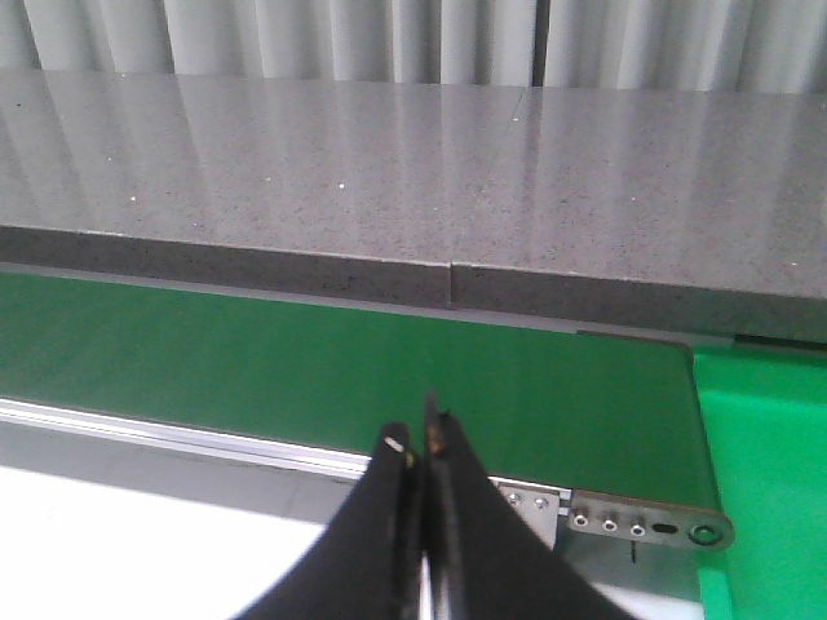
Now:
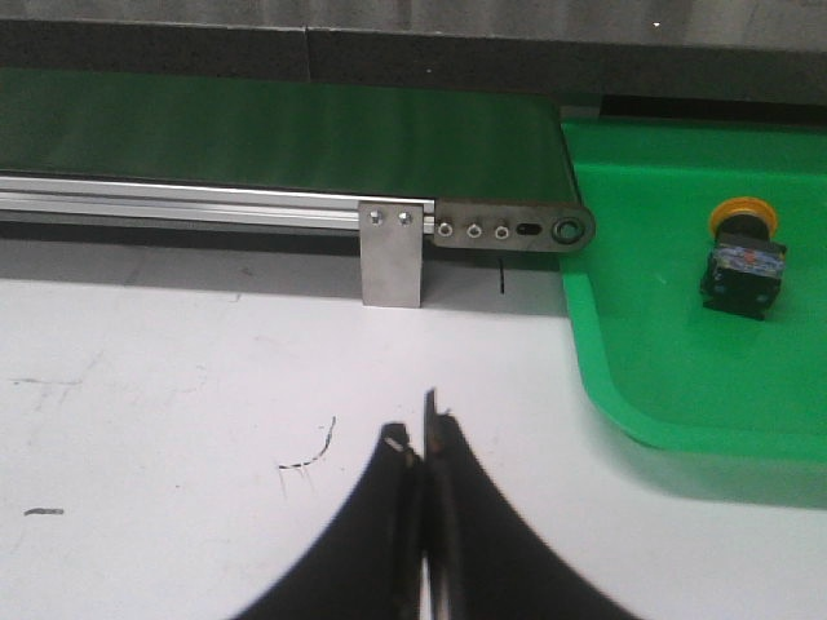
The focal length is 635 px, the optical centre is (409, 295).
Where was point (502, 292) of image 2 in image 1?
[633, 562]
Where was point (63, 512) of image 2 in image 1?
out of view
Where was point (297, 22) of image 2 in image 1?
[442, 255]
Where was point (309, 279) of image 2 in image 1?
hidden
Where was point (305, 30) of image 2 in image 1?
[450, 265]
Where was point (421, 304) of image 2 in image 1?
hidden
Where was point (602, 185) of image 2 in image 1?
[737, 421]
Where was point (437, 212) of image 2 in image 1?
[573, 503]
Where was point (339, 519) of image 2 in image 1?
on the gripper
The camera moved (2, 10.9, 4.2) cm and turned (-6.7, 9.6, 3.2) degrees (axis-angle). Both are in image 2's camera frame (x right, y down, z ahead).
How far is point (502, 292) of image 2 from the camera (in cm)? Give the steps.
Same point in image 1: (633, 562)
Lens distortion: small
With the camera's turn undone = (633, 562) rotated by (6.7, -9.6, -3.2) degrees = (524, 460)
Disparity in y = 460 - 292 = 168 px
Pixels from centre = 460 - 295 = 165 px
Depth = (focal length * move down - pixels from centre * move ahead) / disparity = (635 * 10.9 - 165 * 4.2) / 168 = (6921.5 - 693) / 168 = 6228.5 / 168 = 37.1 cm
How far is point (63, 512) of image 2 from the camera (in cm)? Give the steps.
Same point in image 1: out of view, so can't triangulate
Estimated depth ~ 26.0 cm
